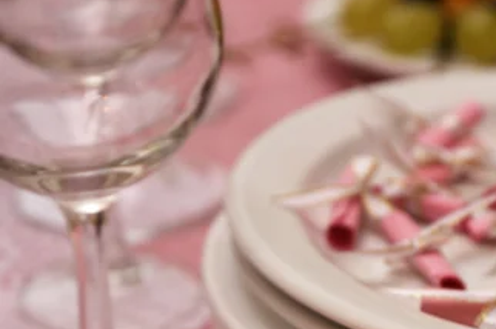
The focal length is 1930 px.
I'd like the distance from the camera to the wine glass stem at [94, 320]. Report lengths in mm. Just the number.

593

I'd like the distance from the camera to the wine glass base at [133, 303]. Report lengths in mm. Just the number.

684

